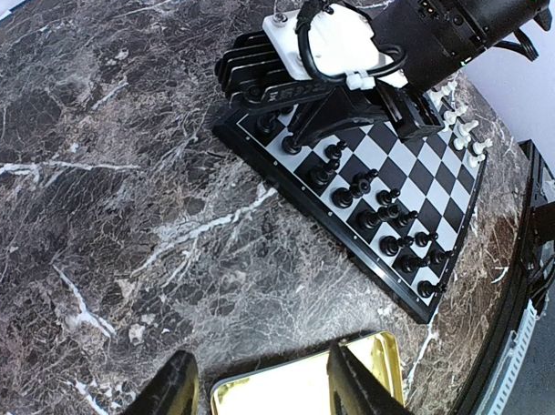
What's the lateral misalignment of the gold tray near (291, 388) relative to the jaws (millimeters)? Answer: right 26
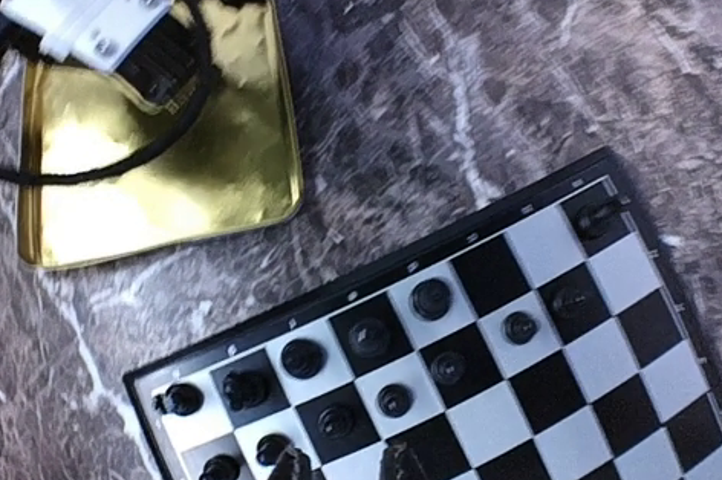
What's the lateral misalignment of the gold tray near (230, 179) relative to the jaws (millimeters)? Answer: left 63
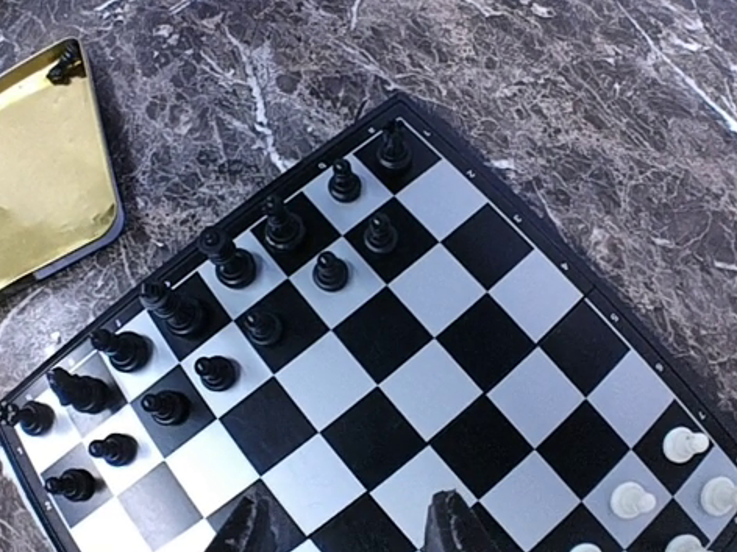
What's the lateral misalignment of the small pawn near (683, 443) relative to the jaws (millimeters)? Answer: right 139
